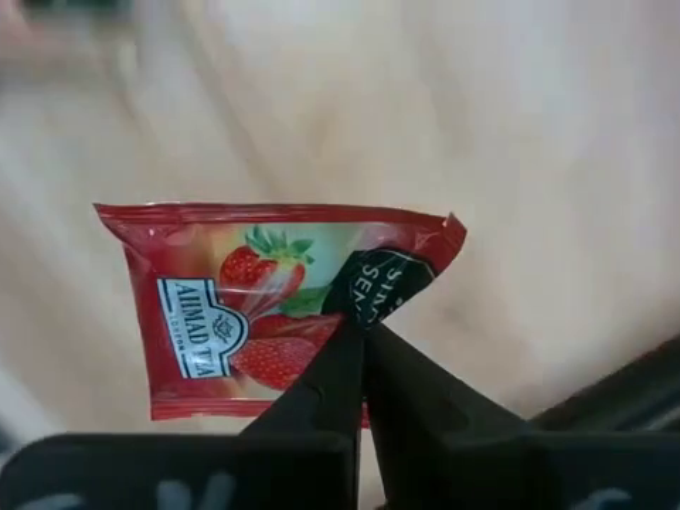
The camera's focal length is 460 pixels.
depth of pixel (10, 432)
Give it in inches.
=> 5.9 inches.
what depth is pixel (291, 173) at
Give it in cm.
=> 15.1 centimetres.
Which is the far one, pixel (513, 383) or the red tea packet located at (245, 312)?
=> Pixel (513, 383).
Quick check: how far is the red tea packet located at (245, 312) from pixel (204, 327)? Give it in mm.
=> 9 millimetres.
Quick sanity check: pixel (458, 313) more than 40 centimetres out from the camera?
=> No.
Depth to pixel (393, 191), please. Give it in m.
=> 0.161 metres.
